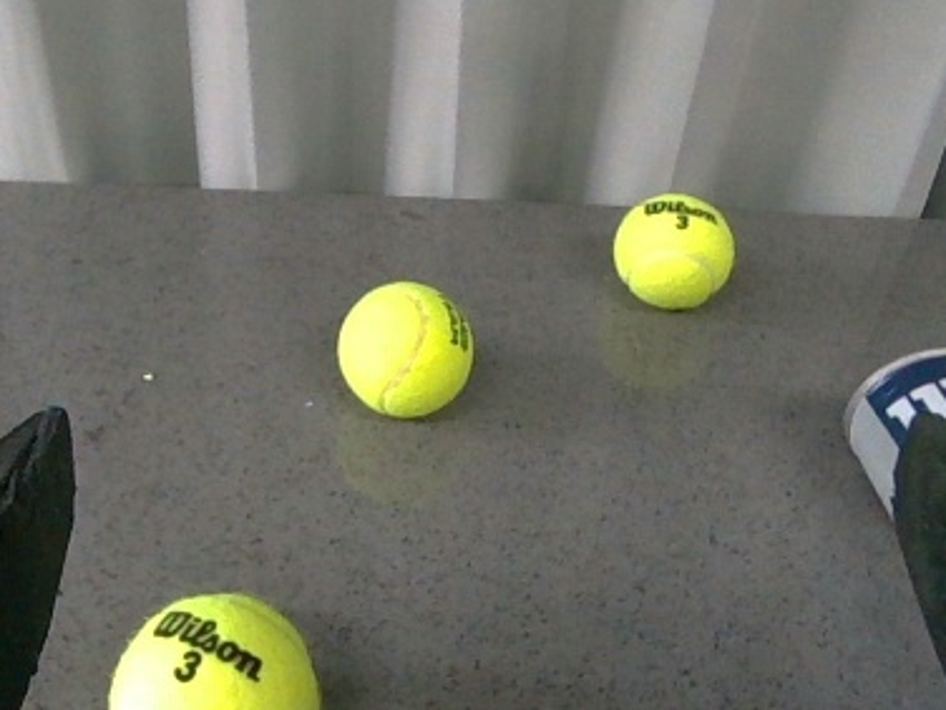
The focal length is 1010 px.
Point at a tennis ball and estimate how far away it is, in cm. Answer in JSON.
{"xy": [215, 686], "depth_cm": 30.9}
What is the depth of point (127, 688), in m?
0.315
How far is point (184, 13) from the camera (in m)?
0.658
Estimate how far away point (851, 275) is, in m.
0.658
